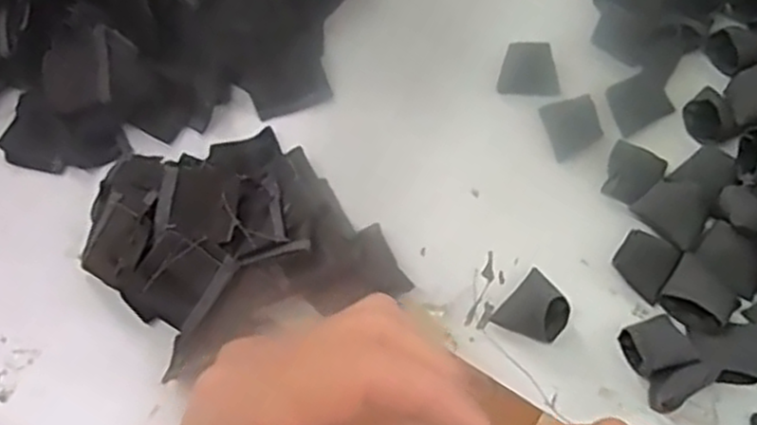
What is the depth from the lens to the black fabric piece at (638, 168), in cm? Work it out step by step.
Edges: (643, 147), (618, 200)
True size across the line of sight ≈ 3.8 cm
Apparent size = √((643 − 618)² + (200 − 147)²) = 59 px
Focal length ≈ 760 px
Depth = focal length × true size ÷ apparent size = 760 × 3.8 ÷ 59 = 48.9 cm
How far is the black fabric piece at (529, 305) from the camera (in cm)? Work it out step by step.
Edges: (538, 269), (492, 322)
True size across the line of sight ≈ 4.2 cm
Apparent size = √((538 − 492)² + (322 − 269)²) = 70 px
Depth = focal length × true size ÷ apparent size = 760 × 4.2 ÷ 70 = 45.6 cm
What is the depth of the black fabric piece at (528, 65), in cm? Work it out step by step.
Edges: (496, 84), (559, 84)
True size across the line of sight ≈ 4.4 cm
Apparent size = 559 − 496 = 63 px
Depth = focal length × true size ÷ apparent size = 760 × 4.4 ÷ 63 = 53.1 cm
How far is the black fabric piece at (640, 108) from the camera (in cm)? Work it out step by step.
Edges: (612, 114), (662, 87)
True size across the line of sight ≈ 3.9 cm
Apparent size = √((662 − 612)² + (114 − 87)²) = 57 px
Depth = focal length × true size ÷ apparent size = 760 × 3.9 ÷ 57 = 52.0 cm
